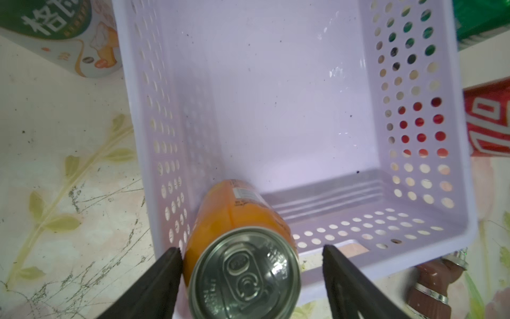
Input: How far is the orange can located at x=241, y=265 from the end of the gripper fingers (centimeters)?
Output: 1.1 cm
